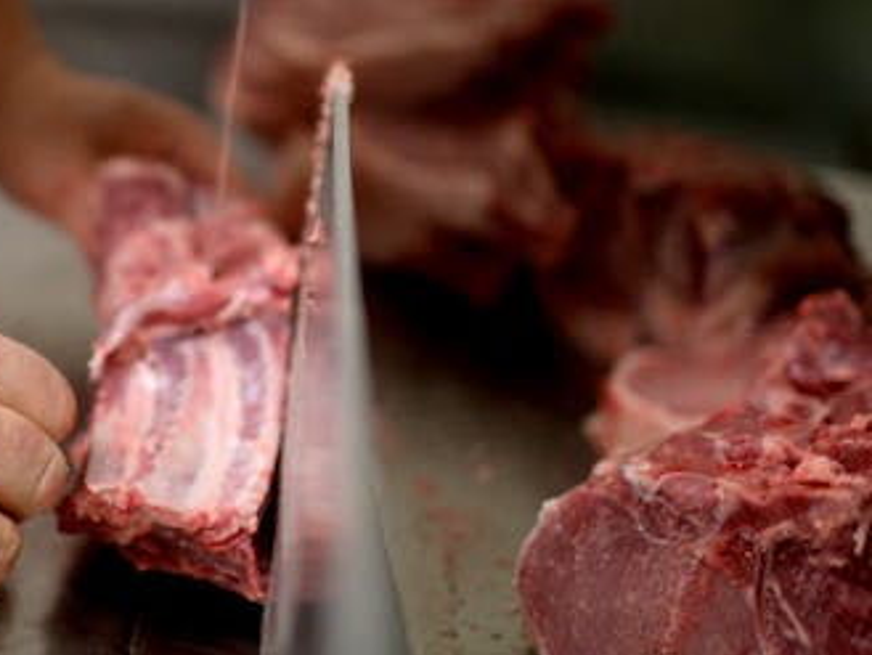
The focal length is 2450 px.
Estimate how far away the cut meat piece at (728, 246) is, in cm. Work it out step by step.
Endpoints: (541, 281), (871, 283)
Actual size ≈ 11.3 cm
Size in pixels = √((871 - 541)² + (283 - 281)²) = 330 px
Depth = focal length · actual size / size in pixels = 2450 · 11.3 / 330 = 83.9 cm
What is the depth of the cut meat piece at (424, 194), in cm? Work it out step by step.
Endpoints: (273, 206), (576, 212)
Actual size ≈ 10.8 cm
Size in pixels = √((576 - 273)² + (212 - 206)²) = 303 px
Depth = focal length · actual size / size in pixels = 2450 · 10.8 / 303 = 87.3 cm
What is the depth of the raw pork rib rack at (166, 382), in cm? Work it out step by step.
Endpoints: (202, 188), (155, 571)
Actual size ≈ 10.4 cm
Size in pixels = √((202 - 155)² + (571 - 188)²) = 386 px
Depth = focal length · actual size / size in pixels = 2450 · 10.4 / 386 = 66.0 cm
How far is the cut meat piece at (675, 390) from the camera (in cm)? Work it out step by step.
Endpoints: (587, 419), (762, 347)
Actual size ≈ 5.7 cm
Size in pixels = √((762 - 587)² + (419 - 347)²) = 189 px
Depth = focal length · actual size / size in pixels = 2450 · 5.7 / 189 = 73.9 cm
